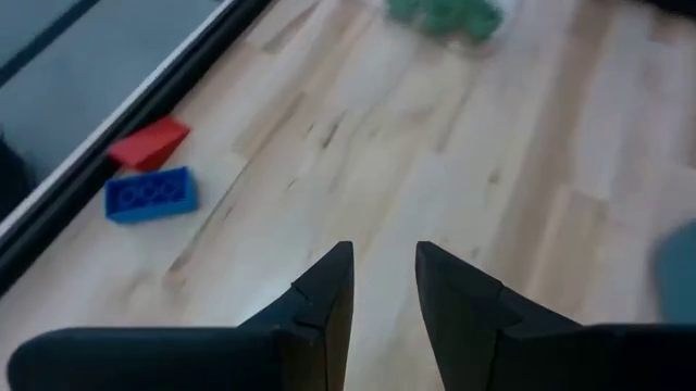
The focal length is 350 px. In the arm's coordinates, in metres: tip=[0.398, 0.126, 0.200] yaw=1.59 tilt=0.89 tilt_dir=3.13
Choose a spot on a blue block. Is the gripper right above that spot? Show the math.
Blue block: pixel (150, 196)
Where the gripper would land: (356, 345)
Gap right in the picture ≈ -0.169 m
Gap up in the picture ≈ 0.108 m
Picture right, in the arm's axes = (cos(yaw), sin(yaw)) = (cos(1.59), sin(1.59)) = (-0.019, 1.000)
Picture up, in the arm's axes = (-sin(yaw), cos(yaw)) = (-1.000, -0.019)
Move = gap right × picture right + gap up × picture up = -0.169 × (-0.019, 1.000) + 0.108 × (-1.000, -0.019) = (-0.105, -0.171) m
New position = tip + move = (0.398, 0.126) + (-0.105, -0.171) = (0.293, -0.045) m
Length of the move = √((-0.105)² + (-0.171)²) = 0.201 m
Lined up (within 0.02 m)? 0.201 ≥ 0.02, so no
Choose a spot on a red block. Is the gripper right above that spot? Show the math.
Red block: pixel (144, 150)
Where the gripper would land: (356, 345)
Gap right in the picture ≈ -0.181 m
Gap up in the picture ≈ 0.149 m
Picture right, in the arm's axes = (cos(yaw), sin(yaw)) = (cos(1.59), sin(1.59)) = (-0.019, 1.000)
Picture up, in the arm's axes = (-sin(yaw), cos(yaw)) = (-1.000, -0.019)
Move = gap right × picture right + gap up × picture up = -0.181 × (-0.019, 1.000) + 0.149 × (-1.000, -0.019) = (-0.146, -0.184) m
New position = tip + move = (0.398, 0.126) + (-0.146, -0.184) = (0.252, -0.058) m
Length of the move = √((-0.146)² + (-0.184)²) = 0.235 m
Lined up (within 0.02 m)? 0.235 ≥ 0.02, so no
